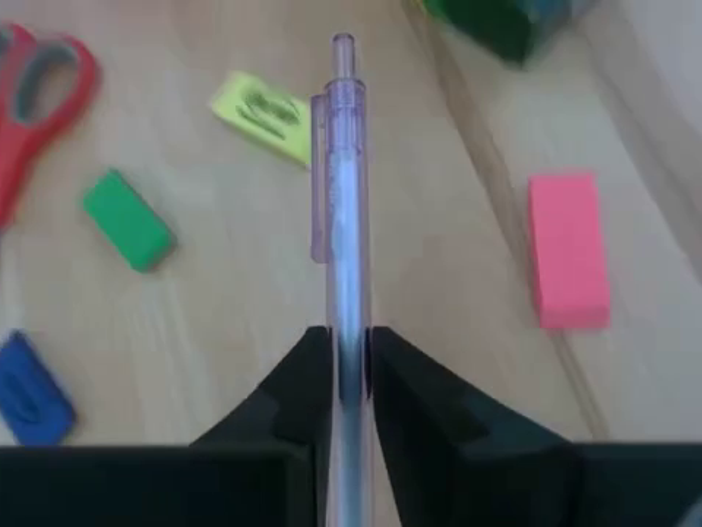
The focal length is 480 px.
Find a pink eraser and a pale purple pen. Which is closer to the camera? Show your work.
Pink eraser: at (571, 270), depth ≈ 14.5 cm
Pale purple pen: at (340, 163), depth ≈ 11.1 cm
Compare the depths: 11.1 < 14.5
Answer: pale purple pen
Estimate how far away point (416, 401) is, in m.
0.072
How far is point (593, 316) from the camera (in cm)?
14.2
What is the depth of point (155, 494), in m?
0.036
